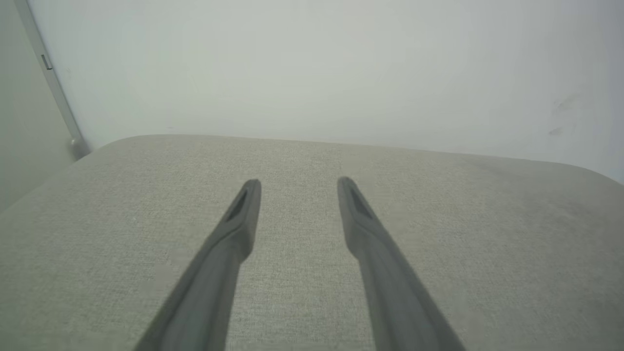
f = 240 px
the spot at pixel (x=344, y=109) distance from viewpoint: 64.3cm
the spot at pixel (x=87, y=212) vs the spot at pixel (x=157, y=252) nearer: the spot at pixel (x=157, y=252)
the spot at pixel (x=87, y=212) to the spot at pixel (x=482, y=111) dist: 85.9cm
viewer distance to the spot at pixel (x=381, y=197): 33.3cm
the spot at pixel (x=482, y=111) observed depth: 65.2cm
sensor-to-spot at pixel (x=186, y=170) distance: 36.2cm
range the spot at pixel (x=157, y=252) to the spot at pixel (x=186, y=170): 15.4cm
